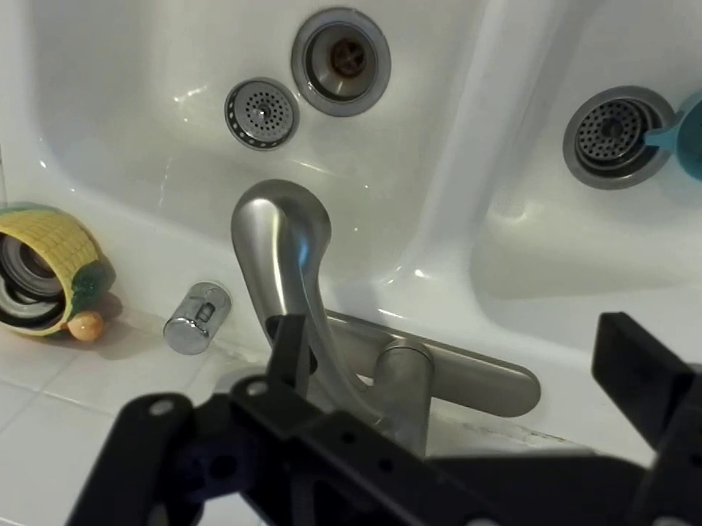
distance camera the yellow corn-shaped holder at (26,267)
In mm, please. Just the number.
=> 506
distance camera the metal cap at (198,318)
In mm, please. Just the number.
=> 476
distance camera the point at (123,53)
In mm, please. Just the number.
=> 565
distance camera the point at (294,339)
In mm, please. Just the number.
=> 139
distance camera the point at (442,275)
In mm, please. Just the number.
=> 496
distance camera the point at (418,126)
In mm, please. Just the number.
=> 606
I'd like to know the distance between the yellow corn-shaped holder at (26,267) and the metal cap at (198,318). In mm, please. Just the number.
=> 178
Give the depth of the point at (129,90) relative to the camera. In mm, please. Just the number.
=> 585
